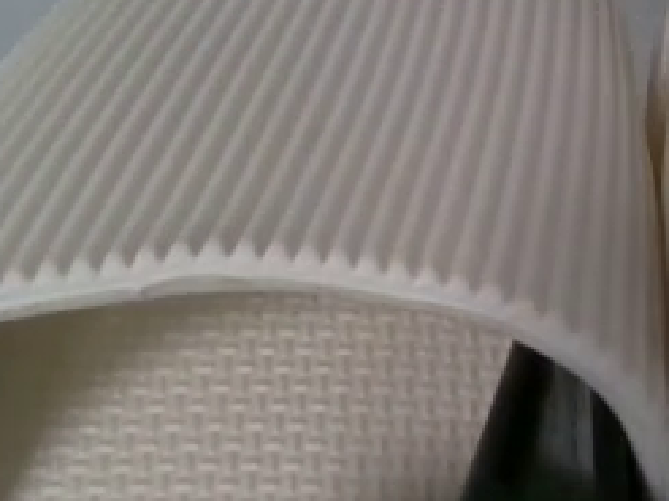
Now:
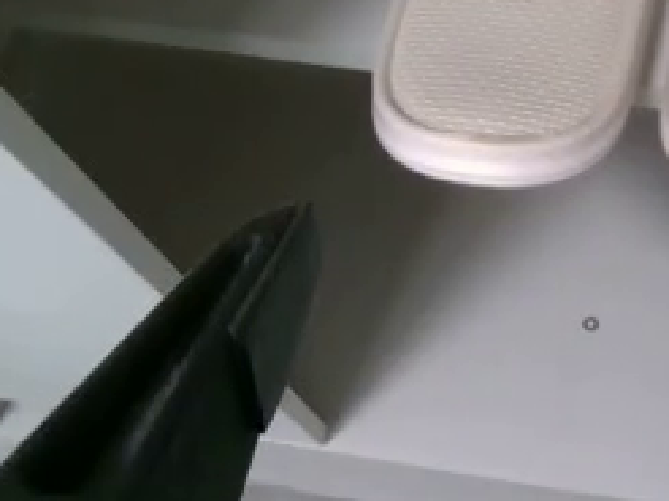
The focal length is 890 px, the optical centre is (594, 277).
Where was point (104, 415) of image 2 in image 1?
on the gripper
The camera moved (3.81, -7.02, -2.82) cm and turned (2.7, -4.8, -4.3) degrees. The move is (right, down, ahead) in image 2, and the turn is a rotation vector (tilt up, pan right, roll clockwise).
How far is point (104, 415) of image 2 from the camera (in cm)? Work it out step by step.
Match in image 1: it moves with the camera, so can't triangulate
Depth ≈ 8.2 cm
